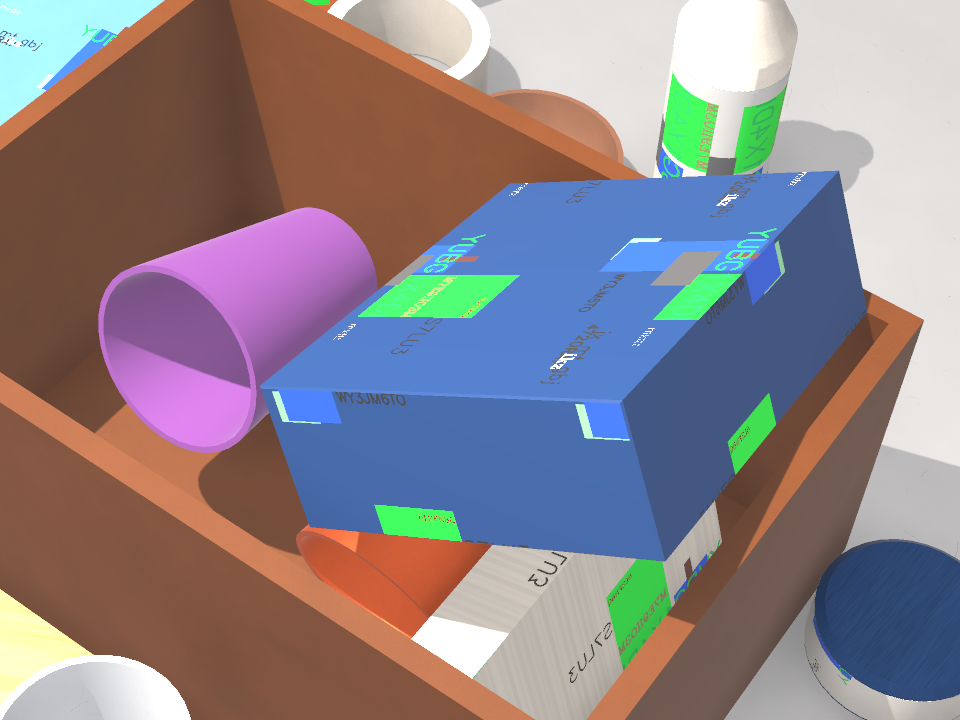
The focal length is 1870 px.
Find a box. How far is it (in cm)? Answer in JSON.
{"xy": [574, 363], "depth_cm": 65.2}
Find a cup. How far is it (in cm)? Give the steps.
Location: (263, 305)
Edges: (130, 406), (325, 211)
Apparent size = √((325 − 130)² + (406 − 211)²) = 276 px
True size ≈ 12.6 cm
Depth = focal length × true size ÷ apparent size = 1870 × 12.6 ÷ 276 = 85.4 cm
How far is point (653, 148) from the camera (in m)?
1.08
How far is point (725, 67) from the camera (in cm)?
95.5
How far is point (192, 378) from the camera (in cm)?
85.4
